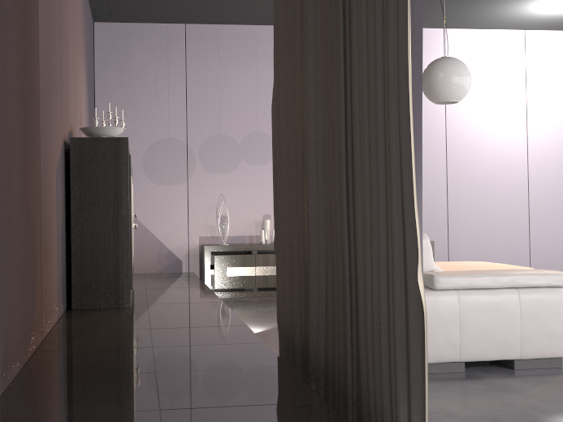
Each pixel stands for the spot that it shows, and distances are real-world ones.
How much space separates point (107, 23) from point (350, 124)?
19.4ft

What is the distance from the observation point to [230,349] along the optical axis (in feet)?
10.1

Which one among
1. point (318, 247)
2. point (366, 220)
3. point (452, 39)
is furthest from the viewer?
point (452, 39)

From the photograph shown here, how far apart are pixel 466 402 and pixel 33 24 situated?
2.60 m

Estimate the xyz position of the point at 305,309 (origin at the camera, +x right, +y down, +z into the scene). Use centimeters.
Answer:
(10, 42, 311)

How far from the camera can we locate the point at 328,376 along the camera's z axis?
8.94ft

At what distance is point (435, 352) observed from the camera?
3.93 meters

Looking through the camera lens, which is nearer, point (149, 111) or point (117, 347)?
point (117, 347)

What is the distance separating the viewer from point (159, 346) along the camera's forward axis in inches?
124

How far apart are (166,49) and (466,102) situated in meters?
3.52

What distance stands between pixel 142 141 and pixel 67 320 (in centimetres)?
409

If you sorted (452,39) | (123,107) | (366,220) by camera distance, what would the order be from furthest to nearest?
(452,39) > (123,107) > (366,220)

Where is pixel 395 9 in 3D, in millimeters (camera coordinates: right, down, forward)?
(310, -553, 1994)

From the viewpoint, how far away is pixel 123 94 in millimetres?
7748

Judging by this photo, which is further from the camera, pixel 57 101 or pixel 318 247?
pixel 57 101

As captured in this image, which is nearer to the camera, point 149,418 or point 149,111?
point 149,418

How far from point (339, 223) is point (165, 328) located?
1.45 metres

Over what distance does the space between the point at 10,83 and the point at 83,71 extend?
373 centimetres

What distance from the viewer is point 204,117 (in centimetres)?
793

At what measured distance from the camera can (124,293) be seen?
447 centimetres

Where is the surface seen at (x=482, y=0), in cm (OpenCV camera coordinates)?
(202, -213, 740)

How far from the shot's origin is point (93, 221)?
174 inches

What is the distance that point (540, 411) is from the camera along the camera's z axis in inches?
127
